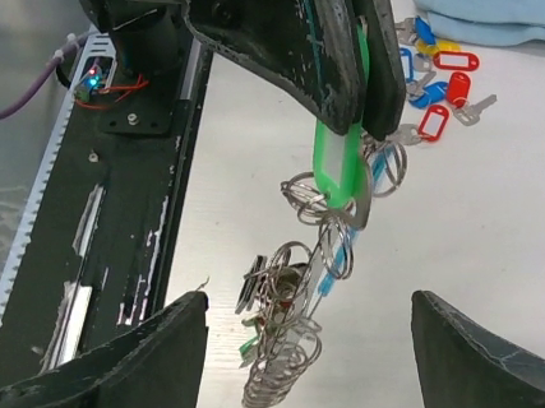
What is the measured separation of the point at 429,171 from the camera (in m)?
0.460

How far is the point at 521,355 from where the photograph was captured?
9.0 cm

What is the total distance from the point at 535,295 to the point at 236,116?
0.323 m

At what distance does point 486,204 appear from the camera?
436 mm

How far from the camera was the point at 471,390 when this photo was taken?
0.089m

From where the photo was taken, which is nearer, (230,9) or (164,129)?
(230,9)

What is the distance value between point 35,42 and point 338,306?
448 millimetres

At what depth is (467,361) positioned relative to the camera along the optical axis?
0.091m

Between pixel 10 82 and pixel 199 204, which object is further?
pixel 10 82

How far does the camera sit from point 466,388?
0.092 meters

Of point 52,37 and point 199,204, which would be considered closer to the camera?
point 199,204

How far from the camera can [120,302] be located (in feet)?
1.355

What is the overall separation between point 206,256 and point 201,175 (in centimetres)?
8.5

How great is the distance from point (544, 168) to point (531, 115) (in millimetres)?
65

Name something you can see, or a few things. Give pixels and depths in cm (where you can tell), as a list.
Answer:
- green tag (337, 166): 13.2 cm
- keyring (291, 319)

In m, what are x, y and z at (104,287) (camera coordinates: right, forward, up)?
(-0.139, 0.421, -0.070)

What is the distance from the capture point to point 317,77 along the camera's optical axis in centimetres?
12.4

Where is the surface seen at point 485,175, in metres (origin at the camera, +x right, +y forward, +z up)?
(0.199, 0.452, 0.027)
